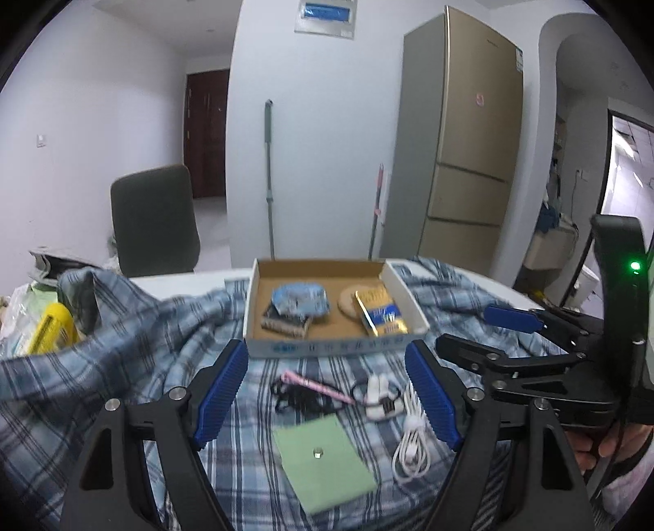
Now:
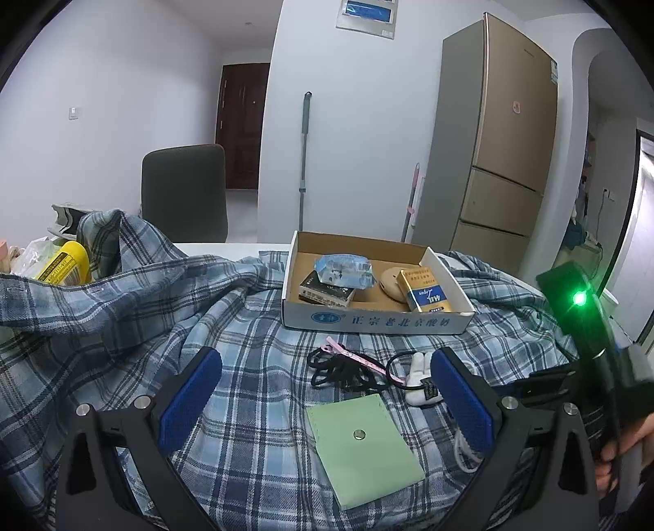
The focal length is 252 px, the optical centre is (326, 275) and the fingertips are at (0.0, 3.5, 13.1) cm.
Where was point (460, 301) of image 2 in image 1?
[415, 317]
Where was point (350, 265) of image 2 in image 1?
[305, 294]
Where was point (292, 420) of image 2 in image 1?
[260, 443]
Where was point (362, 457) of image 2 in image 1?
[321, 471]
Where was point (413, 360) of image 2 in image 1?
[369, 380]
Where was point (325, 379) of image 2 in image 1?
[287, 404]
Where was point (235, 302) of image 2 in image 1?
[204, 339]
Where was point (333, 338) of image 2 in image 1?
[292, 367]
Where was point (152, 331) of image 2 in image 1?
[137, 374]
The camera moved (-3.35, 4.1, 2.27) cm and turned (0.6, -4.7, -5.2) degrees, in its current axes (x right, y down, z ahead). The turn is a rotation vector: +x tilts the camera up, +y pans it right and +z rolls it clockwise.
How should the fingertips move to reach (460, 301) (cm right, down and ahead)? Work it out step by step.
Same point in image 1: (415, 317)
Lens distortion: large, but it mostly cancels out here
With the camera's turn undone = (415, 317) rotated by (-0.6, 4.7, 5.2) degrees = (435, 330)
Parallax in y = 330 − 301 = 29 px
Pixels from centre = 330 − 275 = 55 px
Depth = (focal length × move down − pixels from centre × move ahead) / parallax = (252 × 4.1 − 55 × 2.27) / 29 = (1033.2 − 124.85) / 29 = 908.35 / 29 = 31.3 cm
Right of the camera ≈ 18.7 cm
Down from the camera ≈ 3.5 cm
From the fingertips = (right, down, depth) − fingertips = (18.7, 3.5, 31.3) − (0.0, 3.5, 13.1) = (18.7, 0.0, 18.2) cm
Is that point where the fingertips would close? no
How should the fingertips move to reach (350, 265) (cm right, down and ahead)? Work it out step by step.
Same point in image 1: (305, 294)
Lens distortion: small
With the camera's turn undone = (305, 294) rotated by (-0.6, 4.7, 5.2) degrees = (324, 296)
Parallax in y = 296 − 265 = 31 px
Pixels from centre = 296 − 275 = 21 px
Depth = (focal length × move down − pixels from centre × move ahead) / parallax = (252 × 4.1 − 21 × 2.27) / 31 = (1033.2 − 47.67) / 31 = 985.53 / 31 = 31.8 cm
Right of the camera = (x − centre x) × depth / focal length = (350 − 326) × 31.8 / 252 = 3.0 cm
Down from the camera = (y − centre y) × depth / focal length = (265 − 275) × 31.8 / 252 = -1.3 cm
From the fingertips = (right, down, depth) − fingertips = (3.0, -1.3, 31.8) − (0.0, 3.5, 13.1) = (3.0, -4.8, 18.7) cm
Is that point where the fingertips would close? no
